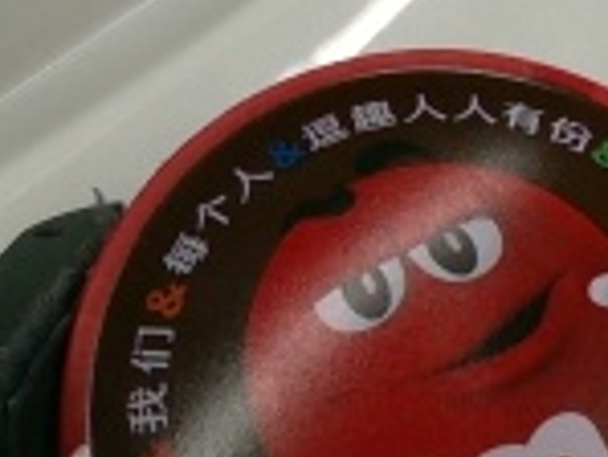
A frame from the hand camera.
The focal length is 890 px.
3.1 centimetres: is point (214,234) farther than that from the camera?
Yes
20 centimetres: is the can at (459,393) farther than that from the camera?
No
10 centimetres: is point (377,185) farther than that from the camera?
No
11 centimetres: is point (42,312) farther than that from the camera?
No
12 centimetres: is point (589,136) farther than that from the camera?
No
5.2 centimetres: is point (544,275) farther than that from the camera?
Yes
